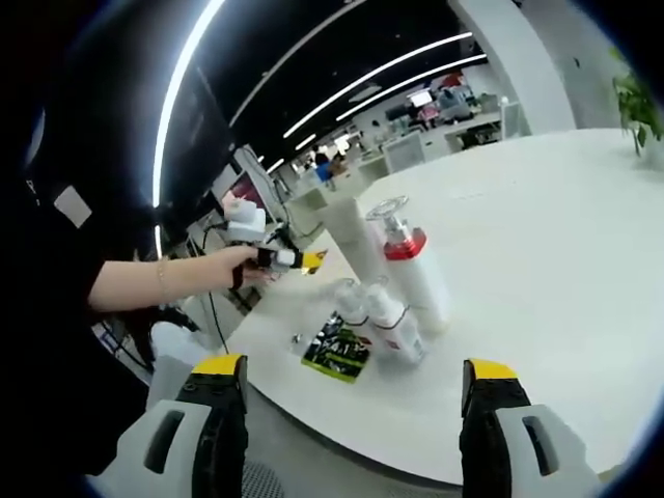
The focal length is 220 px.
<question>Looking at this photo, would you say the green packet at x=337, y=351 is nearer to the camera than the spot at x=514, y=311? Yes or no?</question>
<answer>No.</answer>
<question>What distance is the spot at x=336, y=221 from the camera at (cm)?</question>
<answer>About 22.3 centimeters.</answer>
<question>Depth of the spot at x=365, y=127 from the viewer (cm)?</question>
<answer>About 461.1 centimeters.</answer>
<question>Would you say the spot at x=412, y=90 or the spot at x=391, y=194 is farther from the camera?</question>
<answer>The spot at x=412, y=90.</answer>
<question>need distance the green packet at x=337, y=351 to the spot at x=365, y=127
Give it in cm.</question>
<answer>About 548.1 centimeters.</answer>
<question>From the camera, how far is the spot at x=376, y=129 (cm)?</question>
<answer>About 460.6 centimeters.</answer>
